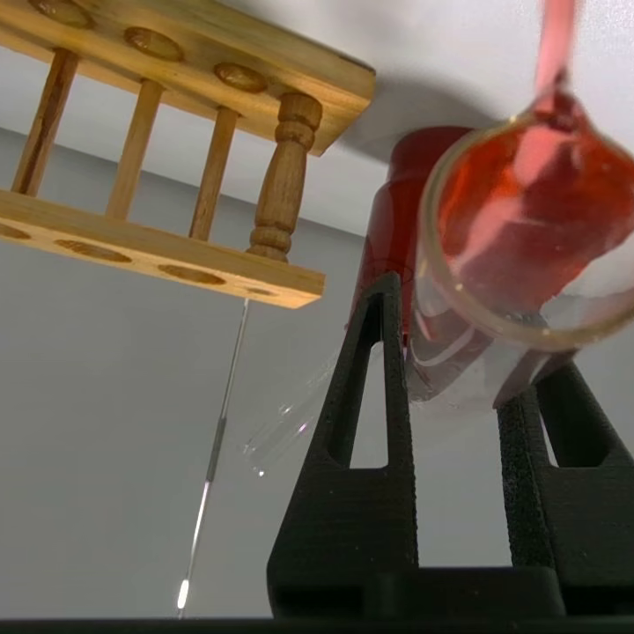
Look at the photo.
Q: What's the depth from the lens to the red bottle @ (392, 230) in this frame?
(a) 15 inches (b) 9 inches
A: (b) 9 inches
